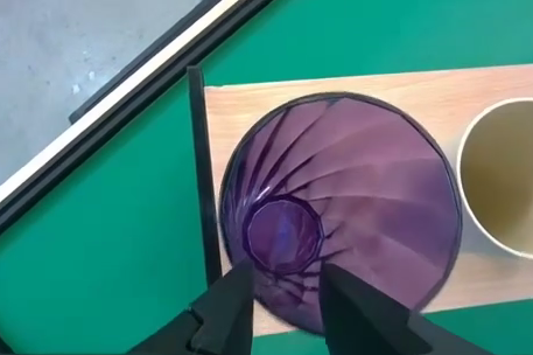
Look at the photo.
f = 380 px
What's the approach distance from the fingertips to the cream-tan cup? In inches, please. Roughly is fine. 4 inches
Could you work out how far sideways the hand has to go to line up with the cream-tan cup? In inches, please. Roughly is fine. right: 6 inches
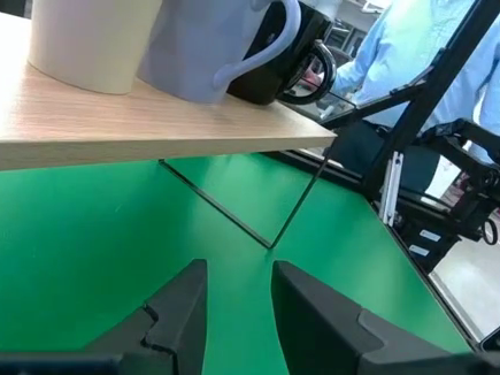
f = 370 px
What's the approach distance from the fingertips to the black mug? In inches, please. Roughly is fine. 11 inches
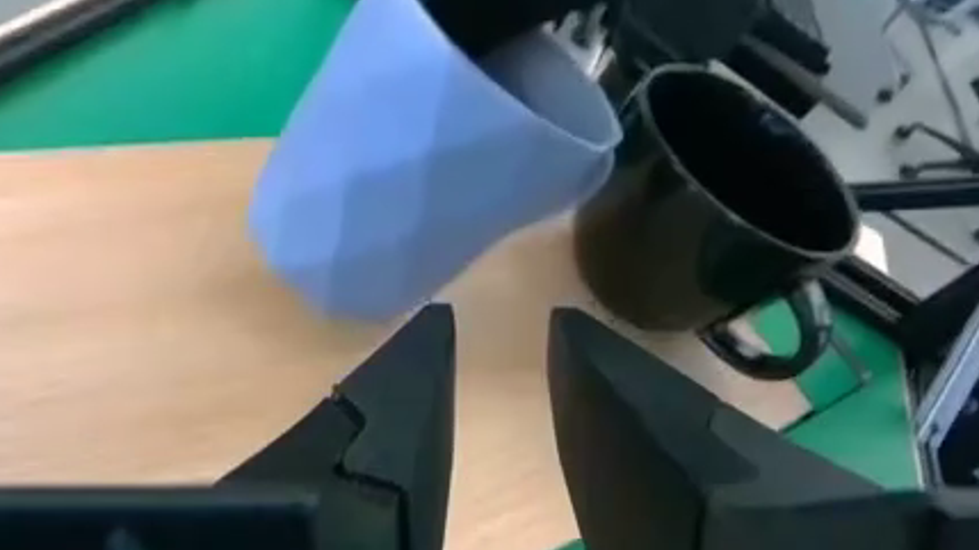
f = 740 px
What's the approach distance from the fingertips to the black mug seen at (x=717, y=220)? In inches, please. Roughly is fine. 7 inches
